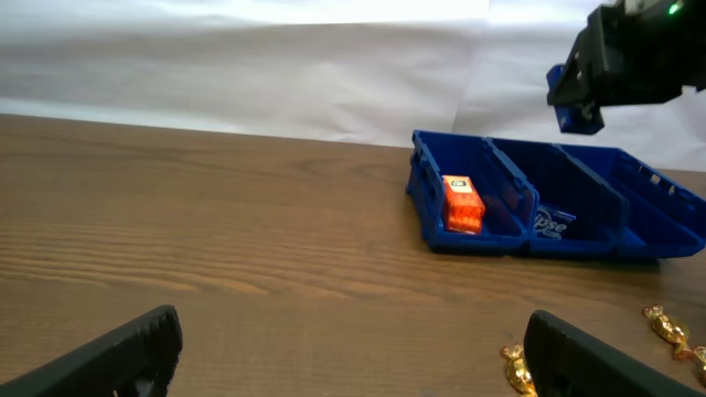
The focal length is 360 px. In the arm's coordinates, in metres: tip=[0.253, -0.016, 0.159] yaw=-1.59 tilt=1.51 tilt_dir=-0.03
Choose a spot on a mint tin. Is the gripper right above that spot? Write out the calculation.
Mint tin: at (548, 224)
Going straight down, the gripper lands: below the image
Offset right in the image ≈ 0.236 m
Offset up in the image ≈ 0.296 m
Image right, in the arm's axes = (cos(yaw), sin(yaw)) = (cos(-1.59), sin(-1.59)) = (-0.019, -1.000)
Image up, in the arm's axes = (-sin(yaw), cos(yaw)) = (1.000, -0.019)
Move = offset right × image right + offset up × image up = 0.236 × (-0.019, -1.000) + 0.296 × (1.000, -0.019) = (0.292, -0.242) m
New position = tip + move = (0.253, -0.016) + (0.292, -0.242) = (0.545, -0.258) m
Length of the move = √(0.292² + (-0.242)²) = 0.379 m
Lined up (within 0.02 m)? 0.379 ≥ 0.02, so no
